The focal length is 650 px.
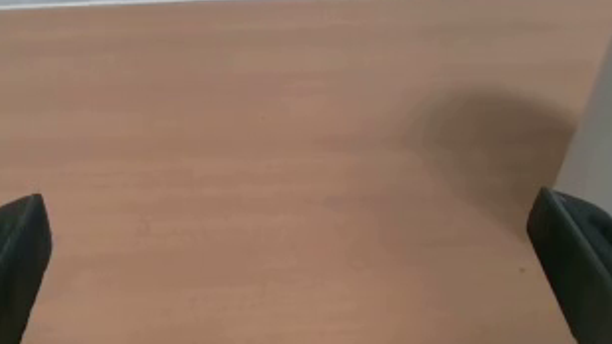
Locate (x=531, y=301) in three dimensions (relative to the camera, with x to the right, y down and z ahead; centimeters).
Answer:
(15.2, 8.8, 44.0)

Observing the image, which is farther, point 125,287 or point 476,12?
point 476,12

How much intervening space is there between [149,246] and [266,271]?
0.089 metres

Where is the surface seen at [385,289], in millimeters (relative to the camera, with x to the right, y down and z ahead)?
(54, 81, 441)

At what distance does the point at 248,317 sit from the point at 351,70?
36.5 cm

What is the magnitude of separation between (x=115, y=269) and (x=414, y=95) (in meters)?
0.359

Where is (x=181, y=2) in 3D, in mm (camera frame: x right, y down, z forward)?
(-162, -218, 844)

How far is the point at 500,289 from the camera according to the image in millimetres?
447

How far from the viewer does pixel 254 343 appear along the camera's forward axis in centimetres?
39.7

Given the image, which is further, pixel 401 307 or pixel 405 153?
pixel 405 153

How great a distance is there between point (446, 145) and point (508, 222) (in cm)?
11.0

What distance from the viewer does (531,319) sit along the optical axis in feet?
1.399

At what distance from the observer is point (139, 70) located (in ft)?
2.254

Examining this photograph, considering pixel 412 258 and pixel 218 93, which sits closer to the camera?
pixel 412 258

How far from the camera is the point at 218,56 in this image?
0.720 m

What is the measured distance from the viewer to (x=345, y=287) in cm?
44.0

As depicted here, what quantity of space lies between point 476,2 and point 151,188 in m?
0.538

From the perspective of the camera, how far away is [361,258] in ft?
1.526

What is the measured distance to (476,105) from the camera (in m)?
0.650

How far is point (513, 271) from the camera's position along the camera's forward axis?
46.2 centimetres

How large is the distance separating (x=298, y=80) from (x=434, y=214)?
242mm

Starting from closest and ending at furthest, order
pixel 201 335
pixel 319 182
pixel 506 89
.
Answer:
pixel 201 335, pixel 319 182, pixel 506 89

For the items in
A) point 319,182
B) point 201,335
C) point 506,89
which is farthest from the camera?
point 506,89
